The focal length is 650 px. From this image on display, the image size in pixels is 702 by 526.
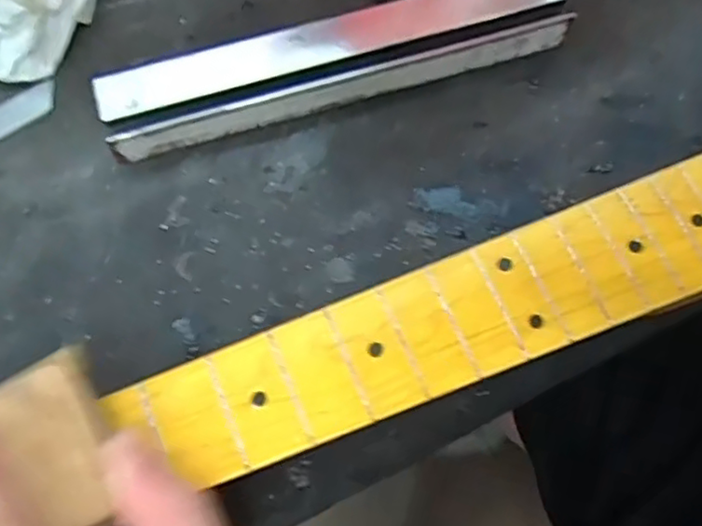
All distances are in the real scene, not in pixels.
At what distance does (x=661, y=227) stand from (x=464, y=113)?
107 millimetres

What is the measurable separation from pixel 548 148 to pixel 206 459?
8.42 inches

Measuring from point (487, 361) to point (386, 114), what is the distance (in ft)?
0.46

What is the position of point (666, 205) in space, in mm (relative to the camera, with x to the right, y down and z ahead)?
(132, -24, 279)

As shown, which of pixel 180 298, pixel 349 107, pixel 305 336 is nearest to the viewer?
pixel 305 336

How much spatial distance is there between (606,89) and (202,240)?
0.694 ft

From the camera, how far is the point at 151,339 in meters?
0.28

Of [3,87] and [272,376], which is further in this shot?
[3,87]

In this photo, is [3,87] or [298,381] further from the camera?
[3,87]

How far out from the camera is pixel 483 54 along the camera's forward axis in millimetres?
330

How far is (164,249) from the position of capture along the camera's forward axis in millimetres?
298

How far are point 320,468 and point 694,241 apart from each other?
18.0 centimetres

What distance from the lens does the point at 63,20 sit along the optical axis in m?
0.33

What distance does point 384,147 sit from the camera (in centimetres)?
31.9

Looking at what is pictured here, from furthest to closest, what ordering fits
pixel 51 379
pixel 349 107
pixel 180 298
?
pixel 349 107
pixel 180 298
pixel 51 379

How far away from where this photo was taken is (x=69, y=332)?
281 millimetres

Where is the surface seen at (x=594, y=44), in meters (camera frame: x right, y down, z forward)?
(0.124, -0.111, 0.347)

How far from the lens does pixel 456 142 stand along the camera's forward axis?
1.053 ft

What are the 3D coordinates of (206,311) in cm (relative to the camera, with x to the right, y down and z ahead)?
(-6.4, 2.2, 28.5)

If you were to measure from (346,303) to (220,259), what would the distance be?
70 millimetres

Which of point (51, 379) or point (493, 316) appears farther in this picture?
point (493, 316)

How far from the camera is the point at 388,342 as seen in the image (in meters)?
0.25

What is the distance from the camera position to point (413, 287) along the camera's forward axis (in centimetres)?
26.3
